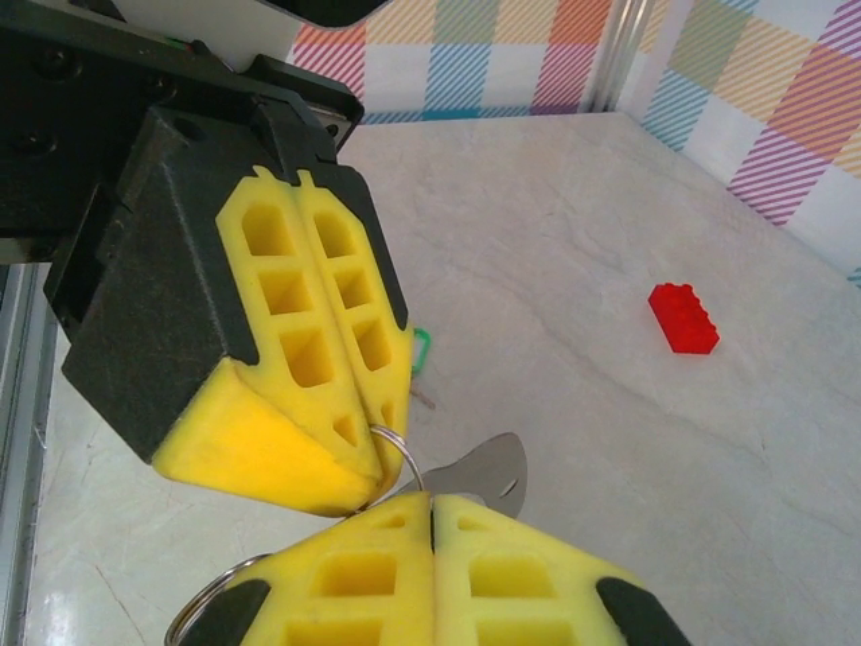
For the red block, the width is 0.035 m.
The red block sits 0.423 m from the camera.
